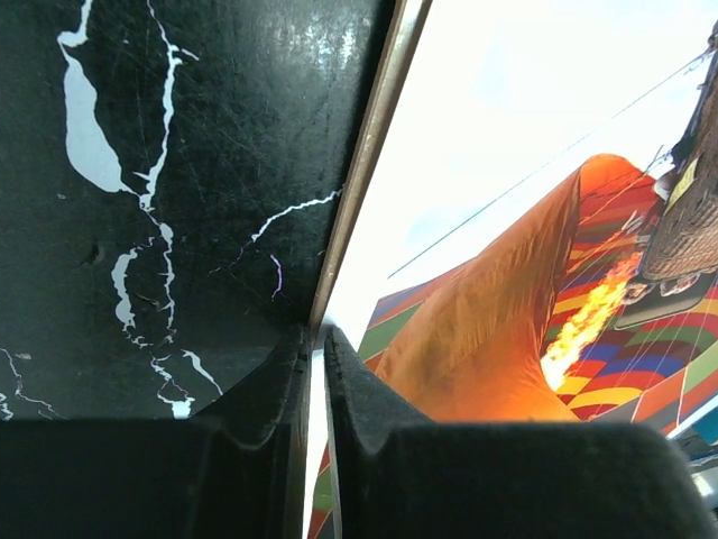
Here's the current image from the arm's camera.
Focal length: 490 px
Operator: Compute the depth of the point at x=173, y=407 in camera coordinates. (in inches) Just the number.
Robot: 6.0
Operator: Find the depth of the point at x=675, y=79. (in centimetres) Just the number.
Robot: 11.9
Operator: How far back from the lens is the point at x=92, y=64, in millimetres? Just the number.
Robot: 78
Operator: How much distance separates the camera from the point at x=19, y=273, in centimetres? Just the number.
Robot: 10.0
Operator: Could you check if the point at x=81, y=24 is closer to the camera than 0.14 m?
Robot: yes
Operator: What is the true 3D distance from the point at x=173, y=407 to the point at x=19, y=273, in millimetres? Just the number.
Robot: 69
